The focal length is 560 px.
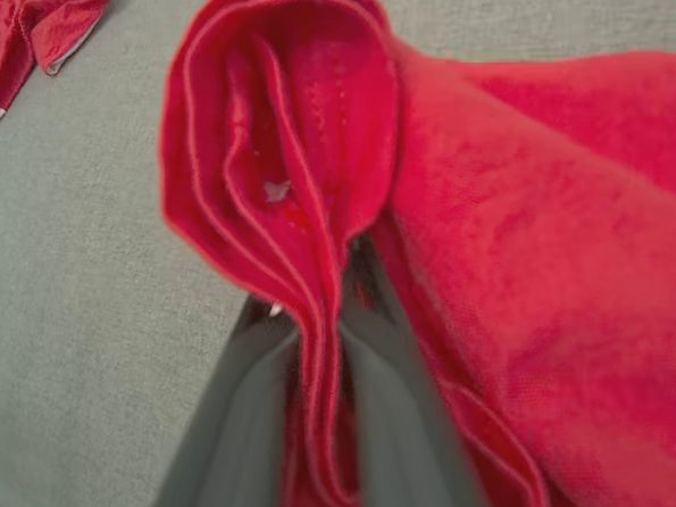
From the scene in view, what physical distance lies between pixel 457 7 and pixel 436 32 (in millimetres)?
14

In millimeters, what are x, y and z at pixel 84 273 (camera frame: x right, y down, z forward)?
(-139, 11, 299)

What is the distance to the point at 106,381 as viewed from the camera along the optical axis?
0.872 ft

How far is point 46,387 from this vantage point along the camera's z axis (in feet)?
0.945

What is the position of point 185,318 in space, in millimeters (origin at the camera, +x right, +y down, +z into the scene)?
(-68, 29, 250)

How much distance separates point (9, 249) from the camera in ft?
1.147

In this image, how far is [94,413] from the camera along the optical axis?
264 mm

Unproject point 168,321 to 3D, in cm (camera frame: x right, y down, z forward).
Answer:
(-7.7, 3.1, 25.5)

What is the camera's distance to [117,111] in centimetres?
33.6

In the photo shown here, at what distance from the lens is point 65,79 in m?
0.392

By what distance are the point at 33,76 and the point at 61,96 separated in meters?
0.072

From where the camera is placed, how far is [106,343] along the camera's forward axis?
0.274 meters

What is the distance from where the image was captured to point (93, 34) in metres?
0.396

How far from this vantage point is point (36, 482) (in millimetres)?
272
